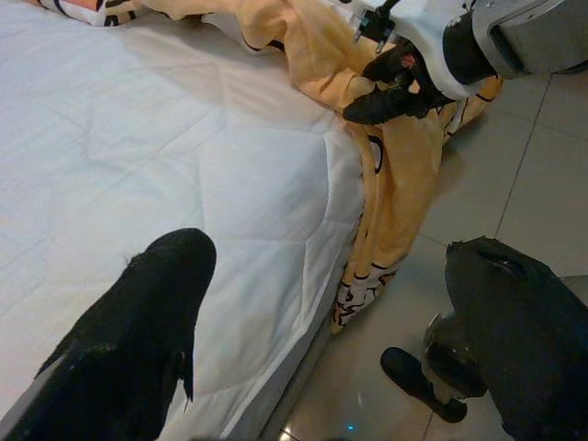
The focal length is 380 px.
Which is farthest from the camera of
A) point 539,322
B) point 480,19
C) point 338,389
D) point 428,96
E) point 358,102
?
point 338,389

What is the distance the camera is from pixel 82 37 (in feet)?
1.317

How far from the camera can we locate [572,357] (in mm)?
61

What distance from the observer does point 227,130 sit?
13.32 inches

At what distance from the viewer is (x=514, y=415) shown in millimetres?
69

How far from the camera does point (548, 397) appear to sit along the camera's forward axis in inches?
2.47

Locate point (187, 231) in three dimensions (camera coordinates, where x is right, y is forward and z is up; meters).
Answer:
(-0.028, 0.097, -0.002)

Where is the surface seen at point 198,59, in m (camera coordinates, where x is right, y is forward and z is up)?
(-0.100, 0.380, 0.166)

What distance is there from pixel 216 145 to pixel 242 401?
8.43 inches

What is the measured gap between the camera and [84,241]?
0.283m

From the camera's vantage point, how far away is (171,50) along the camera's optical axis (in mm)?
387

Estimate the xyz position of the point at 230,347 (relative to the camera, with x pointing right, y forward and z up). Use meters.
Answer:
(-0.051, 0.283, -0.093)

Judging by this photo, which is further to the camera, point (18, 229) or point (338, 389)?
point (338, 389)

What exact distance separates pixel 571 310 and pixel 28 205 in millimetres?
352

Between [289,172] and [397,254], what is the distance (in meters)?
0.251

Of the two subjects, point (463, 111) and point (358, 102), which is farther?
point (463, 111)

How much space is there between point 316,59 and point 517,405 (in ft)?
1.092

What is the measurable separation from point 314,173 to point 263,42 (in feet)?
0.428

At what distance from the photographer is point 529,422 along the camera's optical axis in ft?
0.215

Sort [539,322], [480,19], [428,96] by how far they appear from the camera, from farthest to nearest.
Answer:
[428,96] > [480,19] > [539,322]

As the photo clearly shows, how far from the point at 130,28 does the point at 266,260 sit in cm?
30.5

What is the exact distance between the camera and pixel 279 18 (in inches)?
13.09

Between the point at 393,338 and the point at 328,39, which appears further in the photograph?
the point at 393,338
